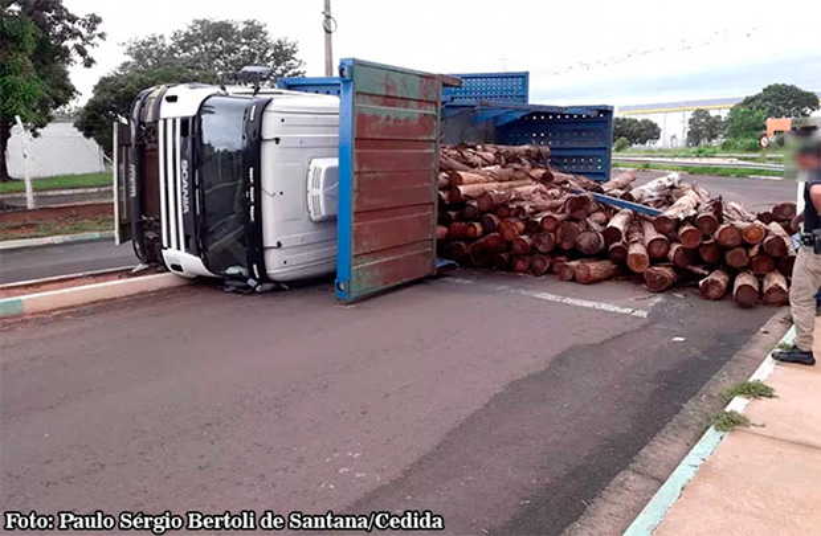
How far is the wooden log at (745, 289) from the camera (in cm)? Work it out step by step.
Edge pixels: (745, 271), (745, 308)
Real size ≈ 40.5 cm
Apparent size = 308 - 271 = 37 px
Focal length ≈ 700 px
Depth = focal length · real size / apparent size = 700 · 40.5 / 37 = 766.2 cm
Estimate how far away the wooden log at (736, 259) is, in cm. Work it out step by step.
Edge pixels: (724, 258), (749, 258)
Real size ≈ 29.3 cm
Apparent size = 749 - 724 = 25 px
Depth = focal length · real size / apparent size = 700 · 29.3 / 25 = 820.4 cm
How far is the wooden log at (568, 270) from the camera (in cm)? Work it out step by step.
Edge pixels: (559, 279), (580, 260)
Real size ≈ 35.8 cm
Apparent size = √((580 - 559)² + (279 - 260)²) = 28 px
Depth = focal length · real size / apparent size = 700 · 35.8 / 28 = 895.0 cm
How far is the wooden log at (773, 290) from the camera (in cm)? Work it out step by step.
Edge pixels: (775, 271), (775, 305)
Real size ≈ 38.7 cm
Apparent size = 305 - 271 = 34 px
Depth = focal length · real size / apparent size = 700 · 38.7 / 34 = 796.8 cm
